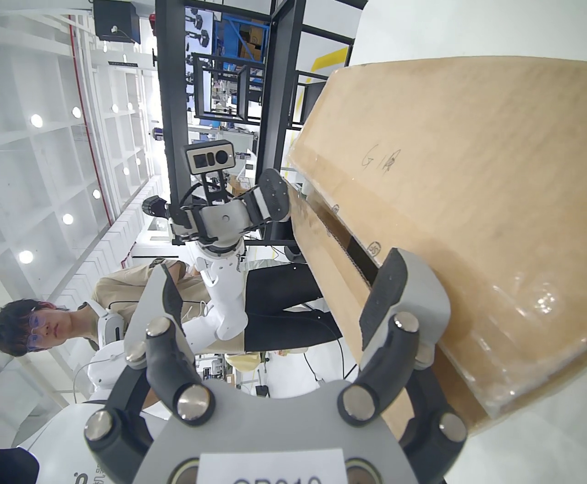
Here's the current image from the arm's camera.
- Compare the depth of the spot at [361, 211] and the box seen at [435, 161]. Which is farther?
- The spot at [361, 211].
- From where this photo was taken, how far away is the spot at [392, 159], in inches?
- 5.3 in.
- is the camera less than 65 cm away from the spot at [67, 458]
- Yep.
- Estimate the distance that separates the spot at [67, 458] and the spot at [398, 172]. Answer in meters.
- 0.549 m.
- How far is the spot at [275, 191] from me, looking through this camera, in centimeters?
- 24.6 cm.
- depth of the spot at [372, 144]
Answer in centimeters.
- 15.4 cm.
